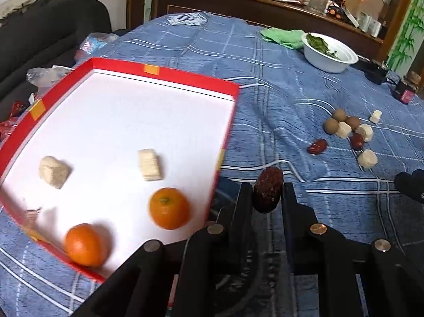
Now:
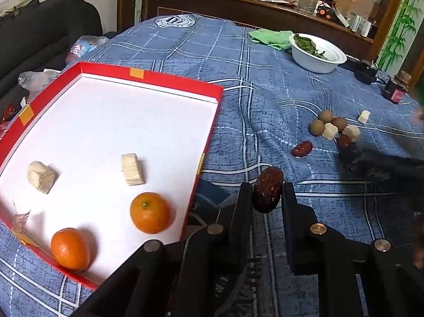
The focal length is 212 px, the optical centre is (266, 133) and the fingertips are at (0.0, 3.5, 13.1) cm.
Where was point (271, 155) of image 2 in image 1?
[288, 153]
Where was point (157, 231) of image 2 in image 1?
[176, 227]
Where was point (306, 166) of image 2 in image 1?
[322, 163]
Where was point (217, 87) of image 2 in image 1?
[233, 85]
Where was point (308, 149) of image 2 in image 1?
[323, 147]
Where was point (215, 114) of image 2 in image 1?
[232, 112]
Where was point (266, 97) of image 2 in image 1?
[281, 95]
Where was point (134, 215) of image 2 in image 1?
[152, 210]
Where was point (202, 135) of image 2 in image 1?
[220, 132]
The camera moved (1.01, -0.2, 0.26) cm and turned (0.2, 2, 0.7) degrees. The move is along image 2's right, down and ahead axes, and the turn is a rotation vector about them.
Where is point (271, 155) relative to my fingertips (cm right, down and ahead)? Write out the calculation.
Same point in image 1: (288, 153)
Lens distortion: small
Without the rotation = (288, 153) rotated by (-0.2, -2, -0.7) degrees = (281, 153)
Shift in x = 281 - 271 = 10 px
Pixels from centre = 281 - 266 = 15 px
Depth = (focal length × move right - pixels from centre × move ahead) / shift = (212 × 1.01 - 15 × 0.26) / 10 = (214.12 - 3.9) / 10 = 210.22 / 10 = 21.0 cm
Right of the camera = (x - centre x) × depth / focal length = (271 - 266) × 21.0 / 212 = 0.5 cm
Down from the camera = (y - centre y) × depth / focal length = (155 - 133) × 21.0 / 212 = 2.2 cm
From the fingertips = (right, down, depth) - fingertips = (0.5, 2.2, 21.0) - (0.0, 3.5, 13.1) = (0.5, -1.3, 7.9) cm
Is that point where the fingertips would close? no
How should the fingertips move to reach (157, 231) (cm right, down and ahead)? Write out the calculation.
Same point in image 1: (176, 227)
Lens distortion: too large to triangulate
Depth by eye ≈ 12.2 cm
Right of the camera ≈ -7.6 cm
Down from the camera ≈ 6.8 cm
From the fingertips = (right, down, depth) - fingertips = (-7.6, 6.8, 12.2) - (0.0, 3.5, 13.1) = (-7.6, 3.3, -0.9) cm
Is that point where the fingertips would close? no
